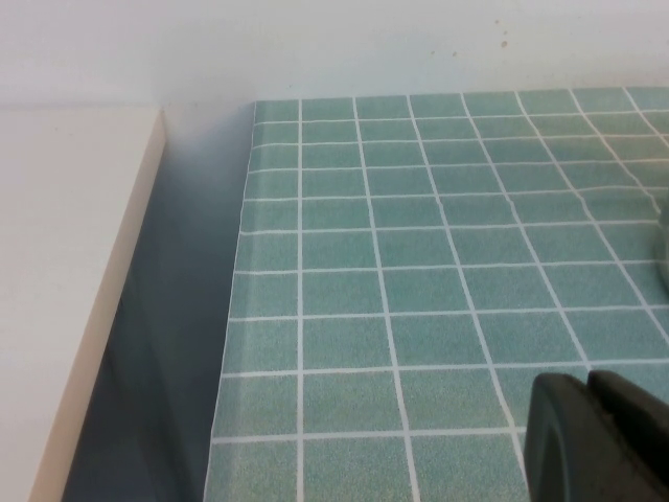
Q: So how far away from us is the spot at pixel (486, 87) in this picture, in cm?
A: 61.2 cm
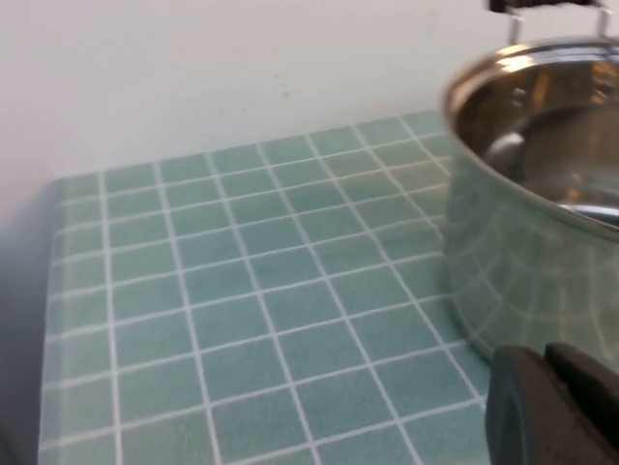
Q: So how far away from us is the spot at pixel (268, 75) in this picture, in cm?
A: 56.1 cm
